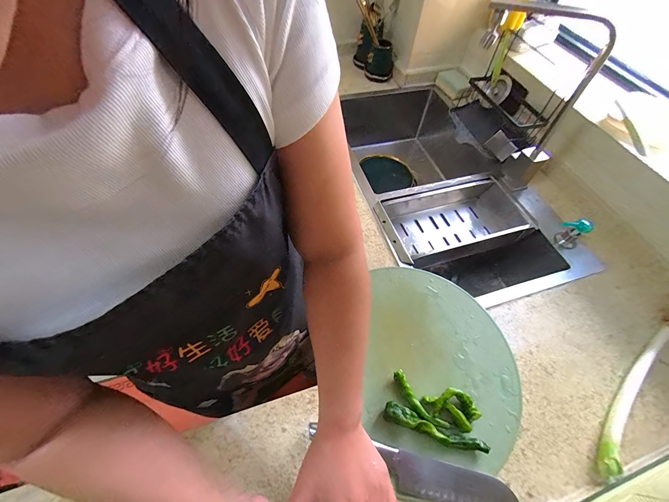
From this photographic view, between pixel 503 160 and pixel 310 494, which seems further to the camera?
pixel 503 160

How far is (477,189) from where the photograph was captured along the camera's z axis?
2.427 feet

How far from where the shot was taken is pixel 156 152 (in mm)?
151

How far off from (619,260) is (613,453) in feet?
1.30

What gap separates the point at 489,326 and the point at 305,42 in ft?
1.72

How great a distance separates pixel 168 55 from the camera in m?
0.14

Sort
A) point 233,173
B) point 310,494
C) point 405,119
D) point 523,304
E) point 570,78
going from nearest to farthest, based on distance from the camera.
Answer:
point 233,173, point 310,494, point 523,304, point 570,78, point 405,119

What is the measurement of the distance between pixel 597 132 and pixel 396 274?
1.792ft

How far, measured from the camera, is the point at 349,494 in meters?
0.28

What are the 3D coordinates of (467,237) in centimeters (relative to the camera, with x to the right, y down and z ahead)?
(32.1, -3.2, 68.7)

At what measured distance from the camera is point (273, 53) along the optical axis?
16.9cm

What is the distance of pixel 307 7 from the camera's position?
16.9 cm

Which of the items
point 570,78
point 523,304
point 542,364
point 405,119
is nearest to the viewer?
point 542,364

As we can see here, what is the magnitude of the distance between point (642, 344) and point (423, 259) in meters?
0.40

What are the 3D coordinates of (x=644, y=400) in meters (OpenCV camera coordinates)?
(0.499, 0.241, 0.459)

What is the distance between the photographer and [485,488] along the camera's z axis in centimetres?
38.2

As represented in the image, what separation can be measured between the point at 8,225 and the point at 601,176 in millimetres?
915

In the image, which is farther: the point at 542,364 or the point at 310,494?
the point at 542,364

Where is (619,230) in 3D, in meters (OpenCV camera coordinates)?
(0.614, -0.045, 0.616)

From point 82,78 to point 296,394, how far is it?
438mm

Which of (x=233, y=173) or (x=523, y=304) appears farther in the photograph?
(x=523, y=304)

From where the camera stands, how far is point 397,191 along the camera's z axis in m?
0.69

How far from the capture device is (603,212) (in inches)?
25.32
